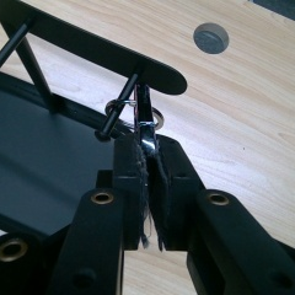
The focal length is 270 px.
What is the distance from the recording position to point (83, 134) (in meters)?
0.313

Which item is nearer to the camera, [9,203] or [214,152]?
[9,203]

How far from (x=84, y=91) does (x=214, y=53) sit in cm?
18.0

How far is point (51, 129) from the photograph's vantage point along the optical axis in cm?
30.9

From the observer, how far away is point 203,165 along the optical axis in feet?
1.073

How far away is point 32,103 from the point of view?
0.314 meters

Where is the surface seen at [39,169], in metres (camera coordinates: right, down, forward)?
(-0.124, 0.025, 0.297)

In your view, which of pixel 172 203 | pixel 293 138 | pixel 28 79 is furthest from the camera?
pixel 293 138

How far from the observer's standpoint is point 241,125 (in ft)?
1.132

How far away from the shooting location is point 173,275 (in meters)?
0.293

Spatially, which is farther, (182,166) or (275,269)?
(182,166)

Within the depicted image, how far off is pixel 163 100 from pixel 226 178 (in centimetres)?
12.2

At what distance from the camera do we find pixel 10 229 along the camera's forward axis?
27.4 centimetres

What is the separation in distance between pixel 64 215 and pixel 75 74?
6.88 inches

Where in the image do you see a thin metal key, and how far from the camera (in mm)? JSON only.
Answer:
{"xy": [145, 127], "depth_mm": 96}

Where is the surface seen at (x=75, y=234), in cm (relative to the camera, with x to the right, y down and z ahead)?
(-1.6, 1.9, 5.9)

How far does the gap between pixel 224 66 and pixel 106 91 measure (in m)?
0.159

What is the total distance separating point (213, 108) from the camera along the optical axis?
34.6cm
